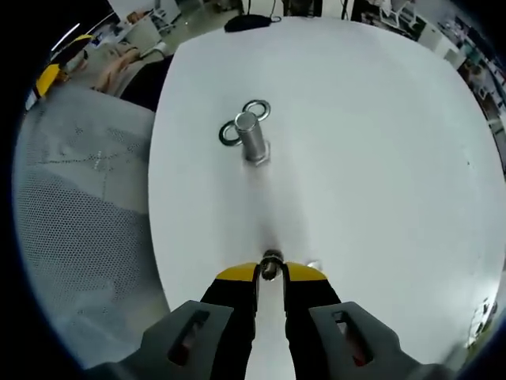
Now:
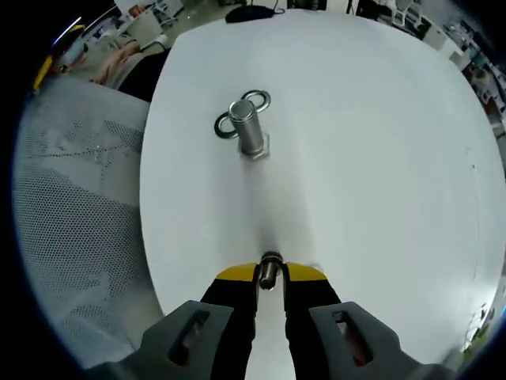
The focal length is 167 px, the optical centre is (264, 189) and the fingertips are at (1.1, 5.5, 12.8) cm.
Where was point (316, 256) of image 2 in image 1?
[316, 255]
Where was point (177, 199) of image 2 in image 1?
[185, 202]
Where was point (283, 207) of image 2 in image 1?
[283, 207]
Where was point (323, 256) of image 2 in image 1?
[323, 255]
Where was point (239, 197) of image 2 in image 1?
[244, 199]
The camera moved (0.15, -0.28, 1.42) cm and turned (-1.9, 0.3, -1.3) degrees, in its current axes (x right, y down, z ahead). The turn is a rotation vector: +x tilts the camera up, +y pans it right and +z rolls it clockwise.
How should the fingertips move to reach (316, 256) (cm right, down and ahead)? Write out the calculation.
In image 1: (316, 255)
Lens distortion: small
Corrected for the turn = (316, 255) rotated by (1.9, -0.3, 1.3) degrees = (313, 250)
Shift in y = 250 − 256 = -6 px, too small to triangulate
Depth ≈ 13.7 cm
Right of the camera ≈ 4.7 cm
Down from the camera ≈ 5.9 cm
From the fingertips = (right, down, depth) − fingertips = (4.7, 5.9, 13.7) − (1.1, 5.5, 12.8) = (3.6, 0.4, 0.9) cm
Between the fingers? maybe
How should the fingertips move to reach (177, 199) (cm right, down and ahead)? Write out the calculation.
In image 1: (185, 202)
Lens distortion: small
Corrected for the turn = (185, 202) rotated by (1.9, -0.3, 1.3) degrees = (184, 195)
Shift in x = 184 − 177 = 7 px, too small to triangulate
Depth ≈ 16.0 cm
Right of the camera ≈ -9.2 cm
Down from the camera ≈ 1.0 cm
From the fingertips = (right, down, depth) − fingertips = (-9.2, 1.0, 16.0) − (1.1, 5.5, 12.8) = (-10.3, -4.5, 3.2) cm
Between the fingers? no
